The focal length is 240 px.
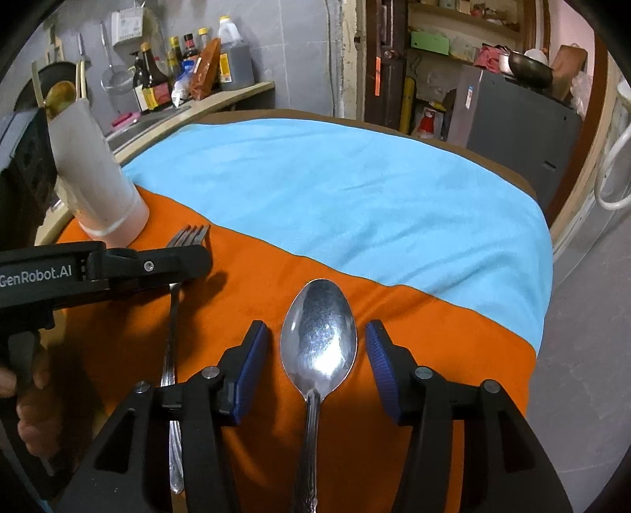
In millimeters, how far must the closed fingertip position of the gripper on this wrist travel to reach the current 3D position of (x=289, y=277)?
34

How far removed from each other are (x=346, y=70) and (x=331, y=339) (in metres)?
0.65

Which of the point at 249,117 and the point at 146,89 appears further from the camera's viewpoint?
the point at 146,89

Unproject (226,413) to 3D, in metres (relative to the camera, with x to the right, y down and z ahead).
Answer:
(-0.027, 0.047, 0.062)

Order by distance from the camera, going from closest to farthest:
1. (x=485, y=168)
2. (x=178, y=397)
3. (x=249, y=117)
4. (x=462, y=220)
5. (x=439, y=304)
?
1. (x=178, y=397)
2. (x=439, y=304)
3. (x=462, y=220)
4. (x=485, y=168)
5. (x=249, y=117)

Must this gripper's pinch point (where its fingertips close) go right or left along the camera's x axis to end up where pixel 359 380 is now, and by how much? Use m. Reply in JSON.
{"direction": "right", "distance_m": 0.021}

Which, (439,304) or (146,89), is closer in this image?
(439,304)

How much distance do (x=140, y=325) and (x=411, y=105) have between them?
171.1 centimetres

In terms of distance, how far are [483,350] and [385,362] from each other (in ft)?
0.23

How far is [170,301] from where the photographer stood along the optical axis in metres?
0.13

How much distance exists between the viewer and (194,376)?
0.236 feet

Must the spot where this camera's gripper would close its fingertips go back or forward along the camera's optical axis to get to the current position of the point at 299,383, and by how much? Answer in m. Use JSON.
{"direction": "back", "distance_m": 0.027}

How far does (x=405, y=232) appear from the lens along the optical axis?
0.499 ft

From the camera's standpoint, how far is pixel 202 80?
48.5cm

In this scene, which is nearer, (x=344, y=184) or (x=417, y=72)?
(x=344, y=184)

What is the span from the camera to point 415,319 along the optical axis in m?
0.12

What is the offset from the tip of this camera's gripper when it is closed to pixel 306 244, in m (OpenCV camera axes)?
(-0.005, -0.049, 0.026)

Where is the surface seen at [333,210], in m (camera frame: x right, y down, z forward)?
(0.014, -0.037, 0.168)

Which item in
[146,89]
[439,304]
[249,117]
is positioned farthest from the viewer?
[146,89]

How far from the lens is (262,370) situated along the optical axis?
111 mm

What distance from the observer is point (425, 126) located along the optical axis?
1205mm

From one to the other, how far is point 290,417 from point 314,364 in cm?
3.0

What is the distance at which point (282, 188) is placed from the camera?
7.33 inches

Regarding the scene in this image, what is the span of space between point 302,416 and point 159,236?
17.0 centimetres

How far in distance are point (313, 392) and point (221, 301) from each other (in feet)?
0.24

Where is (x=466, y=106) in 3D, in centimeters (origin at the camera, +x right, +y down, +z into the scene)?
(62.9, -64.1, 68.4)

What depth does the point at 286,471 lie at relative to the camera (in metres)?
0.08
